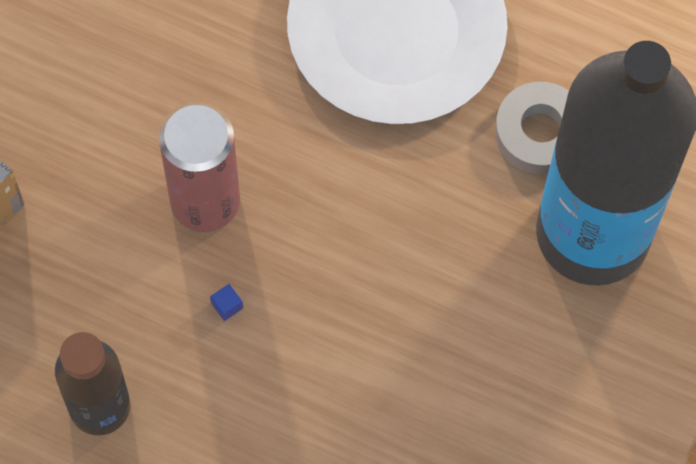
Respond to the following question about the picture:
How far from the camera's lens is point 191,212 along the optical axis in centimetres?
171.0

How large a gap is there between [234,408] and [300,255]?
12.9 centimetres

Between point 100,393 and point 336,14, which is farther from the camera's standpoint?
point 336,14

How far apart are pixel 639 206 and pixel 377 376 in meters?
0.252

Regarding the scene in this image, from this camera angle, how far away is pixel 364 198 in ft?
5.778

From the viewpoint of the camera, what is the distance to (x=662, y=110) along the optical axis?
149.1 centimetres

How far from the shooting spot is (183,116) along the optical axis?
1.638 m

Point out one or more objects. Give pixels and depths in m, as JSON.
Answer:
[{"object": "block", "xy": [226, 302], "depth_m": 1.713}]

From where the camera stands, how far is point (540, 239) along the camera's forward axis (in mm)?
1737

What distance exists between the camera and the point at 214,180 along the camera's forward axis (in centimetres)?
165.4

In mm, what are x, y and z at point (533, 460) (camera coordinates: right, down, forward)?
(136, 167, 1692)

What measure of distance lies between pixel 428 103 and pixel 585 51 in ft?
0.440

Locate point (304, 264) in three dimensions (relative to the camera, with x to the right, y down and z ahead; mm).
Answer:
(-33, 25, 1742)

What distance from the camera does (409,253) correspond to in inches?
68.75

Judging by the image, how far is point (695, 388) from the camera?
171.2 cm

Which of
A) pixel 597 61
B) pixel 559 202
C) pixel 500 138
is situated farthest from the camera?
pixel 500 138

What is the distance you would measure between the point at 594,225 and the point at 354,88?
254 mm

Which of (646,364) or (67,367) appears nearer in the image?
(67,367)
